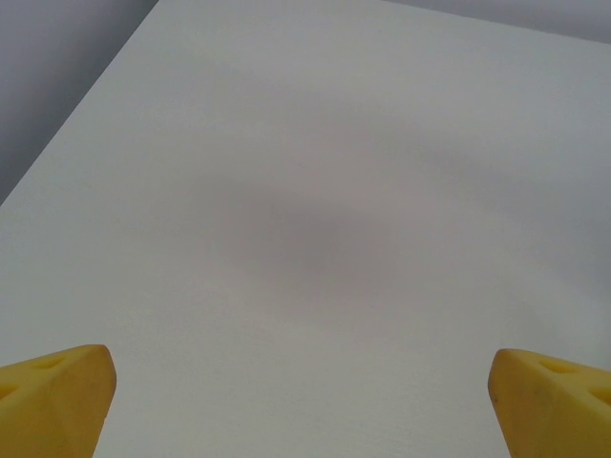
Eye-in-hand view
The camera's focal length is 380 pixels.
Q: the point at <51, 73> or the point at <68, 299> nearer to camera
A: Going with the point at <68, 299>.
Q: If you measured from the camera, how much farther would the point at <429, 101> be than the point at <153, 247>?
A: Around 7.2 cm deeper.
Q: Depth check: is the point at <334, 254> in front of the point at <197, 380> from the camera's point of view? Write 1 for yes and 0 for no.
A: 0
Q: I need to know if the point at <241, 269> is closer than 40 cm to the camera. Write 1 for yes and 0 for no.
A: 1
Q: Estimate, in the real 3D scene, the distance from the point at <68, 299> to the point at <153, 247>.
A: About 7.1 cm apart.
